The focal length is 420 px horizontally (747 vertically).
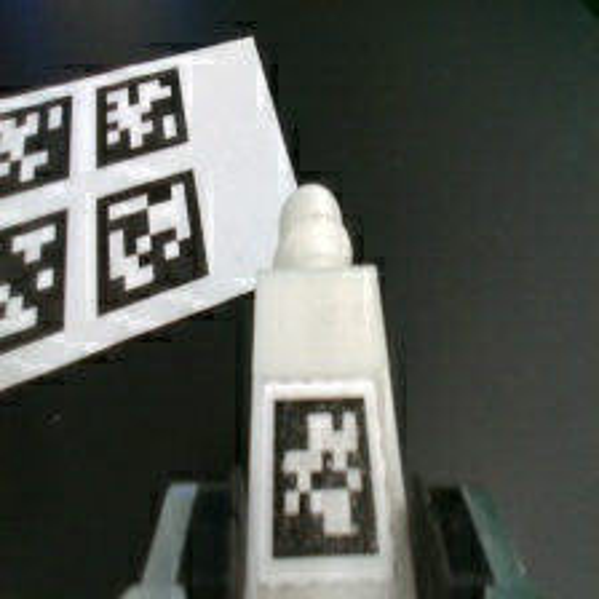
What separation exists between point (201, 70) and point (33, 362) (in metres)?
0.139

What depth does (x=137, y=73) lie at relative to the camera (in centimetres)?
25.9

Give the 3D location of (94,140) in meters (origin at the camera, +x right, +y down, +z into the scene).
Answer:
(-0.114, -0.047, 0.231)

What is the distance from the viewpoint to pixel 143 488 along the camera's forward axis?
14.9cm

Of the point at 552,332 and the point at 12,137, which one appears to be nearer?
the point at 552,332

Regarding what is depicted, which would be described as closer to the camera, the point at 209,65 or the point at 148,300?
the point at 148,300

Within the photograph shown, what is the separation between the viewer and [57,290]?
18.6 cm

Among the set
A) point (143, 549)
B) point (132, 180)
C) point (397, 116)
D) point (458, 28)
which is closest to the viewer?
point (143, 549)

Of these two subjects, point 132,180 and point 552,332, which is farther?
point 132,180

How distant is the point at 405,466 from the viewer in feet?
0.508

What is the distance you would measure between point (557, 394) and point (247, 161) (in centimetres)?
15.6

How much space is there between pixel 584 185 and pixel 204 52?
224 mm

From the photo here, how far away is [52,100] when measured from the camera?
9.69 inches

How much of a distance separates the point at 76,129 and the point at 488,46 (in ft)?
0.836

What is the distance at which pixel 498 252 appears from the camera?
0.200 metres

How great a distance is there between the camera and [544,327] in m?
0.182

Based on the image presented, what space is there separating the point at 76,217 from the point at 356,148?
0.144 meters

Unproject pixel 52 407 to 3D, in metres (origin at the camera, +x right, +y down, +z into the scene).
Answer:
(-0.096, 0.024, 0.162)

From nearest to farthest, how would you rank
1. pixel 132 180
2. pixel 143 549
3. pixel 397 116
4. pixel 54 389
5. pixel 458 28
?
1. pixel 143 549
2. pixel 54 389
3. pixel 132 180
4. pixel 397 116
5. pixel 458 28

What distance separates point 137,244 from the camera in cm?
19.9

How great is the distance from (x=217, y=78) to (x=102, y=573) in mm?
175

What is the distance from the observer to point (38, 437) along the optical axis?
0.157m

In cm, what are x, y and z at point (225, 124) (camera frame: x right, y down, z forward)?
(-4.4, -5.4, 23.9)
